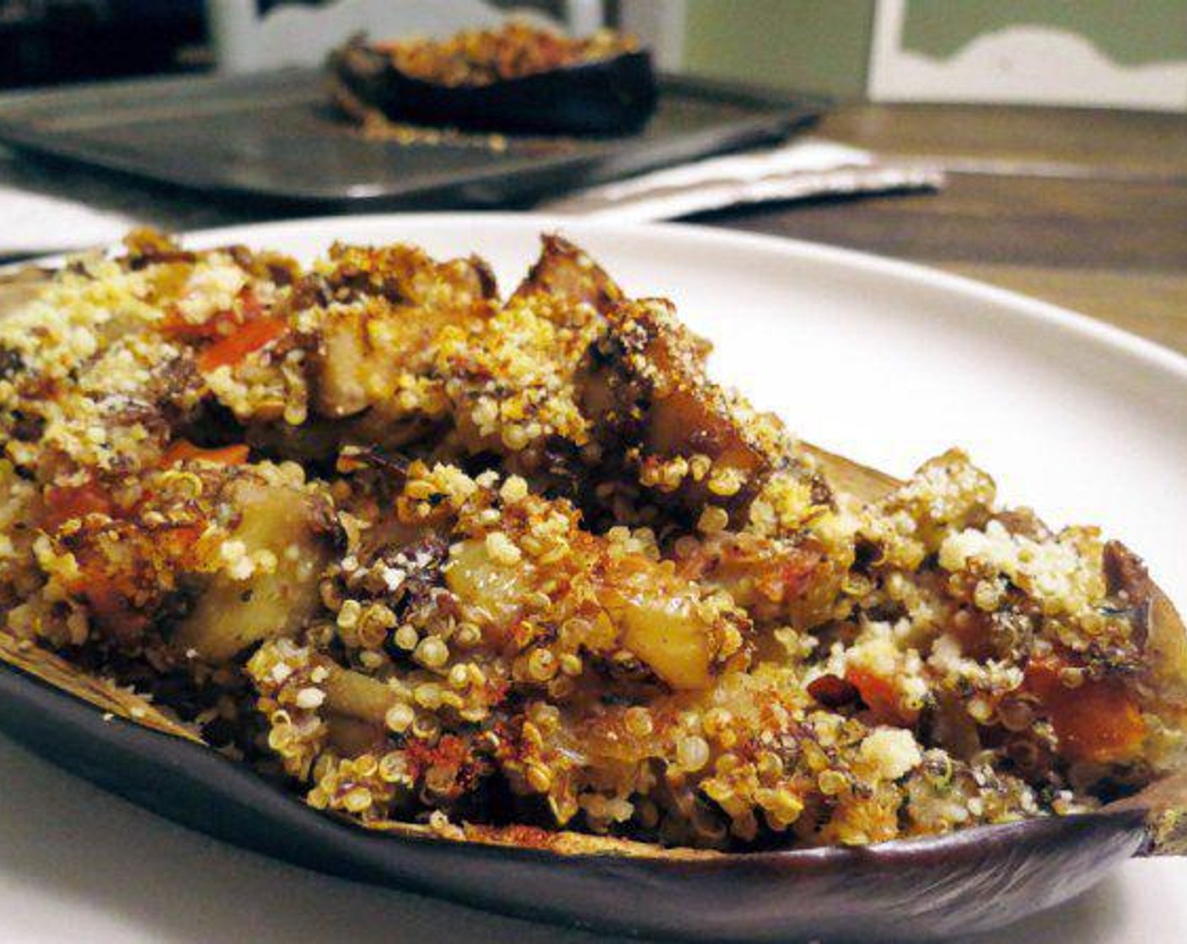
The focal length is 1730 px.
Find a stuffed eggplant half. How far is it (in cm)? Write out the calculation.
Location: (501, 82)
Opposite edges: (330, 75), (655, 87)
Apparent size = sqrt((655 - 330)^2 + (87 - 75)^2) = 325 px
Actual size ≈ 16.8 cm
Depth = focal length * actual size / apparent size = 1730 * 16.8 / 325 = 89.4 cm
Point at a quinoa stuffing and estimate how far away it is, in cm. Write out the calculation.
Location: (499, 54)
Opposite edges: (378, 51), (636, 44)
Apparent size = sqrt((636 - 378)^2 + (51 - 44)^2) = 258 px
Actual size ≈ 13.6 cm
Depth = focal length * actual size / apparent size = 1730 * 13.6 / 258 = 91.2 cm
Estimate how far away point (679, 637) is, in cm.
43.0
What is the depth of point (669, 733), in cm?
42.7
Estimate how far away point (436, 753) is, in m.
0.426
